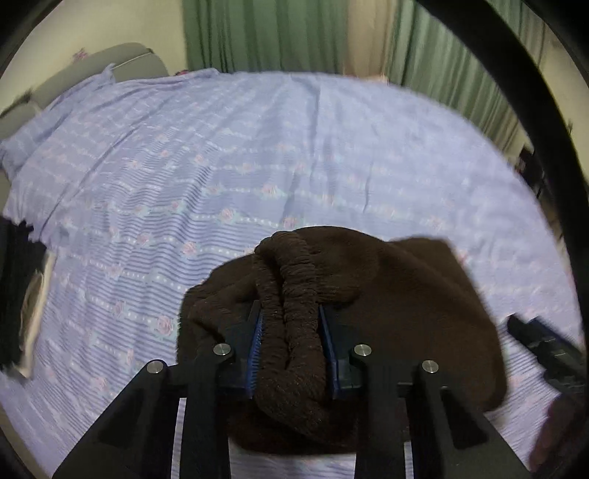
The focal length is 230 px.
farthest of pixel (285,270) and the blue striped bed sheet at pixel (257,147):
The blue striped bed sheet at pixel (257,147)
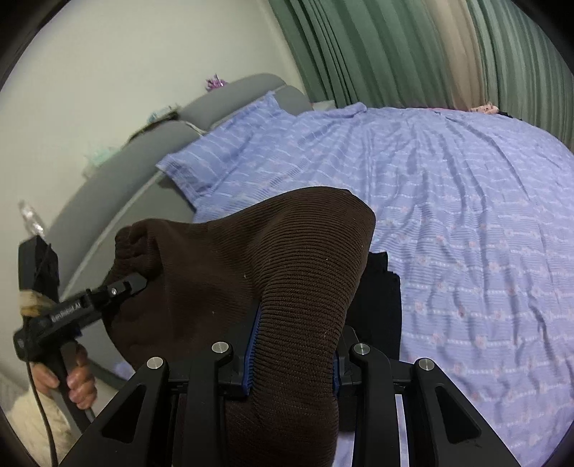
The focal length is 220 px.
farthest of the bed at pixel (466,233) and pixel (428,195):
Pixel (428,195)
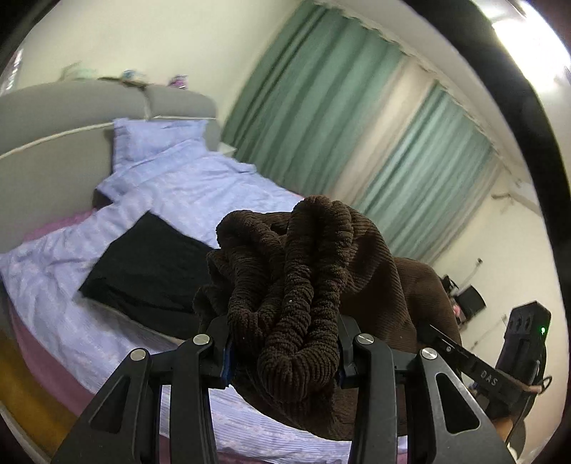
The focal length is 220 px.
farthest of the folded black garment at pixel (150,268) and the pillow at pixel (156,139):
The pillow
